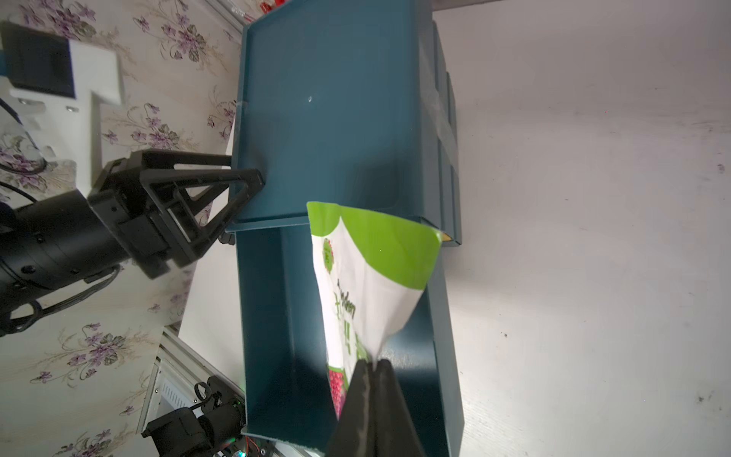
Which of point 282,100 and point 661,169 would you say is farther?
point 661,169

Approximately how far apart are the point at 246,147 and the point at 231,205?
0.207ft

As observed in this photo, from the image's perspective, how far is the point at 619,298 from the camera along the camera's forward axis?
27.6 centimetres

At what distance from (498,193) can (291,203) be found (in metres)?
0.274

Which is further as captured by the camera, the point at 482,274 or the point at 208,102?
the point at 208,102

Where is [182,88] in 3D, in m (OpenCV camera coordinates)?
(-0.415, -0.293, 0.578)

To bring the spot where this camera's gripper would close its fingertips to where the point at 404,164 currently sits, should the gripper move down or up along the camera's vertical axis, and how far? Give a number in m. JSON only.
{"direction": "up", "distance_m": 0.089}

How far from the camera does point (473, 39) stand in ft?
1.273

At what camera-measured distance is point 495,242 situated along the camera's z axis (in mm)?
336

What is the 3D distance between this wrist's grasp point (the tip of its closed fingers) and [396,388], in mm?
21

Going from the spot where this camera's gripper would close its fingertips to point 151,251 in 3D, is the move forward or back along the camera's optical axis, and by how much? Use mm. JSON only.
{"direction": "forward", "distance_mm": 86}

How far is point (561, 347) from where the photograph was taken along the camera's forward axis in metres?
0.292

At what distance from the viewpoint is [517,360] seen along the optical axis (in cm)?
31.0

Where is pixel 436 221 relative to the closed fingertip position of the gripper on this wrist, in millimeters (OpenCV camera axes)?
(54, -55, 101)

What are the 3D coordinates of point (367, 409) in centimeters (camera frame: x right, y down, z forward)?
(0.1, 4.6, 7.0)

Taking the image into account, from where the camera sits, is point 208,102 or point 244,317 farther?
point 208,102

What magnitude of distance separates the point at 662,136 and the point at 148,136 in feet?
2.741

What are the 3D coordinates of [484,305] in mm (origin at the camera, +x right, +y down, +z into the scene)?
(153, 95, 333)

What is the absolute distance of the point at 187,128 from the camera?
601mm

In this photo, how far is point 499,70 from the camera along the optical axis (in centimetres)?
36.5

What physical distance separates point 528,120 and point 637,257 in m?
0.190

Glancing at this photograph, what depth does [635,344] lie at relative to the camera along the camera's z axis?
266mm

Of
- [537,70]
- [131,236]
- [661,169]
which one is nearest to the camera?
[131,236]

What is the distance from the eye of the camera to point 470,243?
35.0 centimetres

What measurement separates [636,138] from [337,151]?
1.122 feet

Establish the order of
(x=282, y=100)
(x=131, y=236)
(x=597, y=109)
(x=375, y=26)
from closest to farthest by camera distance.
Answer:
1. (x=131, y=236)
2. (x=375, y=26)
3. (x=282, y=100)
4. (x=597, y=109)

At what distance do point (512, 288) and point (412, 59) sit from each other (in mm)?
276
